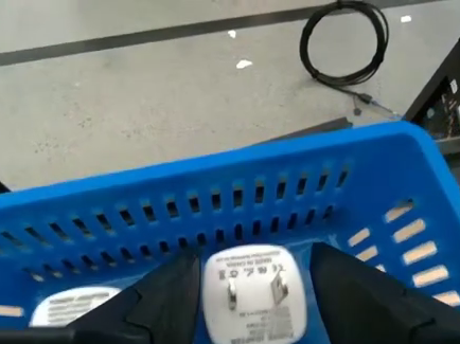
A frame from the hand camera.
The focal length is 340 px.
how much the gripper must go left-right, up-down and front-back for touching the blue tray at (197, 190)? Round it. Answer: Left: 2 cm, up: 2 cm, back: 0 cm.
